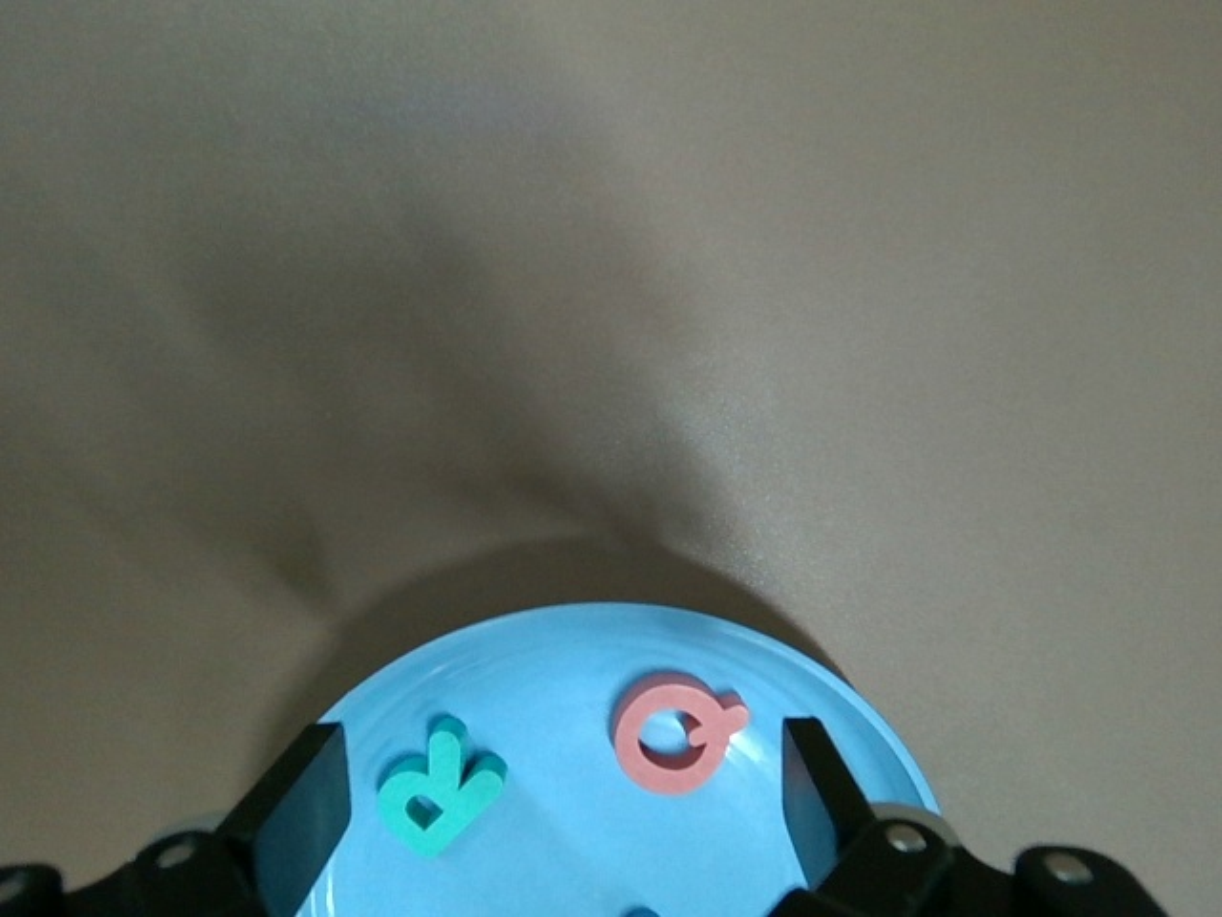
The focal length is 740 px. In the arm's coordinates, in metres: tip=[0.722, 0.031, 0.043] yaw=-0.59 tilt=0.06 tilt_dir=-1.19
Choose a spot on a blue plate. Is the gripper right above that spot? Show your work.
Blue plate: at (573, 669)
Where the gripper would land: (567, 662)
Gap right in the picture ≈ 0.002 m
Gap up in the picture ≈ -0.002 m
Picture right, in the arm's axes = (cos(yaw), sin(yaw)) = (cos(-0.59), sin(-0.59)) = (0.831, -0.556)
Picture up, in the arm's axes = (-sin(yaw), cos(yaw)) = (0.556, 0.831)
Move = gap right · picture right + gap up · picture up = 0.002 · (0.831, -0.556) + (-0.002) · (0.556, 0.831) = (0.001, -0.003) m
Target = tip + move = (0.722, 0.031) + (0.001, -0.003) = (0.723, 0.028) m
Distance to move = √(0.001² + (-0.003)²) = 0.003 m
Lined up (within 0.02 m)? 0.003 < 0.02, so yes
